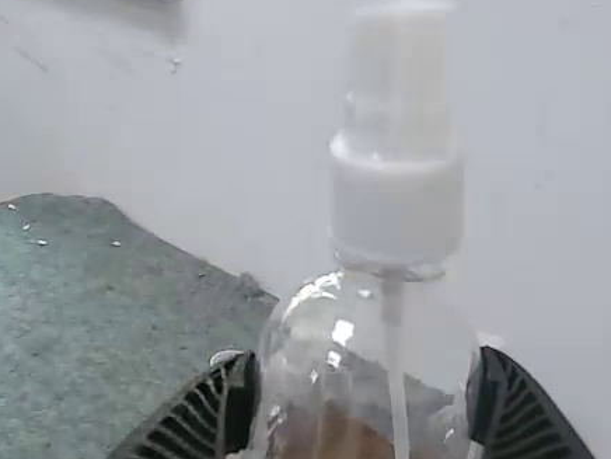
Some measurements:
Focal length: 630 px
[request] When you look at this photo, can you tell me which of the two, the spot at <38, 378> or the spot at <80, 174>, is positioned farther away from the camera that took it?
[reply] the spot at <80, 174>
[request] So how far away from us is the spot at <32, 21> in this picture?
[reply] 79.3 centimeters
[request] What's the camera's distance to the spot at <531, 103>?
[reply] 45.3 centimeters
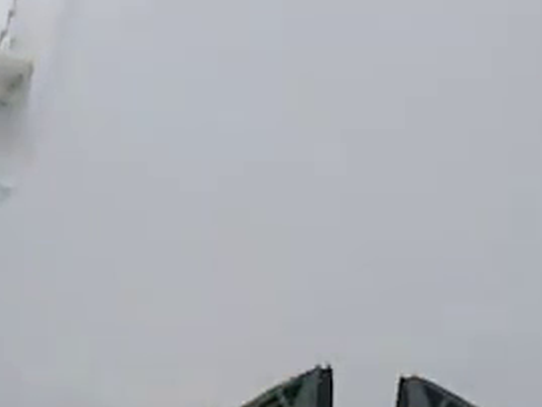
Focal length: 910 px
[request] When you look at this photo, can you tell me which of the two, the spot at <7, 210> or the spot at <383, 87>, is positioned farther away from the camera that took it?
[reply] the spot at <7, 210>
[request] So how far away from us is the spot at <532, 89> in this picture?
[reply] 47.6 centimeters
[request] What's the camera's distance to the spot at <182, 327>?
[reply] 56.9 centimeters
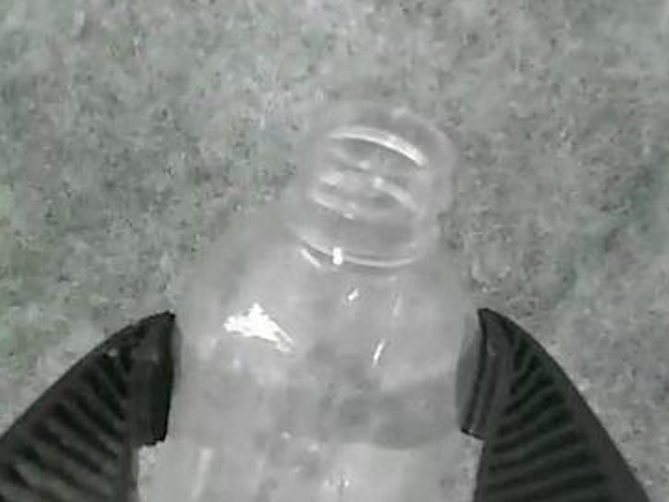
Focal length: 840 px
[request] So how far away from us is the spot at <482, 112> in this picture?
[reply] 15.8 centimeters
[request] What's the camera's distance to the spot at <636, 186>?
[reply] 16.2 centimeters
